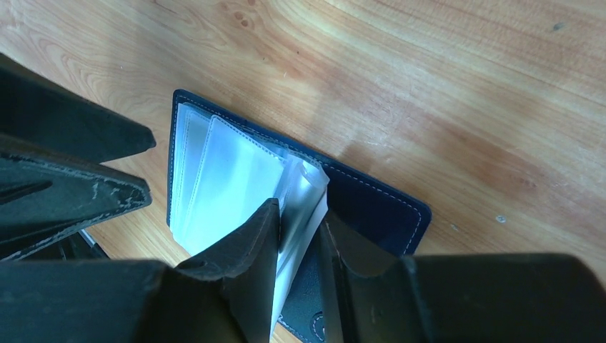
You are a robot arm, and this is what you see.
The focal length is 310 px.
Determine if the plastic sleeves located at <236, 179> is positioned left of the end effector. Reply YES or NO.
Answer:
YES
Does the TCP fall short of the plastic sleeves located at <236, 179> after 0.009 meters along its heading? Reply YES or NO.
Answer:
YES
